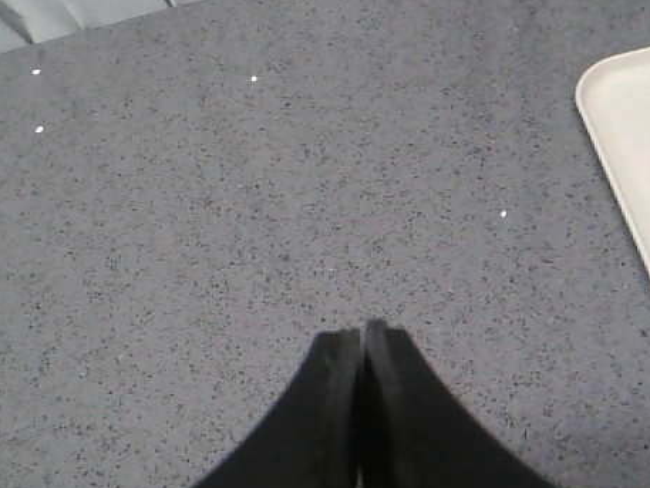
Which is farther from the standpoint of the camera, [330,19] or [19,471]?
[330,19]

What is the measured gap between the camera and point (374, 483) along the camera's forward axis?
0.10 metres

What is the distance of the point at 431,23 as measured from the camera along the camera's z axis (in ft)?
1.79

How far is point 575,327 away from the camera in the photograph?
15.12 inches

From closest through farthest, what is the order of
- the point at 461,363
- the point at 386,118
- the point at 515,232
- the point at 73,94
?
the point at 461,363, the point at 515,232, the point at 386,118, the point at 73,94

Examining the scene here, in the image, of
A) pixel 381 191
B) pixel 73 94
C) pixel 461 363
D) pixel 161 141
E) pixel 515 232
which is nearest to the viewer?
pixel 461 363

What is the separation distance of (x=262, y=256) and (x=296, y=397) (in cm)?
37.5

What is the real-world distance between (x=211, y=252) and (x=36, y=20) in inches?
13.00

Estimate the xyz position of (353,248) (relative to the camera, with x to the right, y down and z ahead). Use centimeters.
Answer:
(1.9, 0.3, 45.3)

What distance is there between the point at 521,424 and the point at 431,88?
254 millimetres

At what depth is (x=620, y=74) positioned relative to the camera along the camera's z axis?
1.519ft

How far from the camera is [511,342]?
1.283 feet

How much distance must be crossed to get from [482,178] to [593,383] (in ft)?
0.49

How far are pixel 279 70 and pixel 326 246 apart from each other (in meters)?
0.18

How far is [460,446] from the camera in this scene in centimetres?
8.1

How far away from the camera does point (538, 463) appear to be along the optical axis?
0.35 metres

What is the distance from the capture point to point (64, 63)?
642mm

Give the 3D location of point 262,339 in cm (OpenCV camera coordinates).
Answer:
(-3.8, 5.9, 43.5)

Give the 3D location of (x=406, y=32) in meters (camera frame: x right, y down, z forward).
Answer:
(0.065, -0.169, 0.547)

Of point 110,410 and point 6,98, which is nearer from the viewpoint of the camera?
point 110,410

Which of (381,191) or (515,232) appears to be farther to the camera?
(381,191)

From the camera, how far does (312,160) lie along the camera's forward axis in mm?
502

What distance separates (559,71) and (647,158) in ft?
0.32
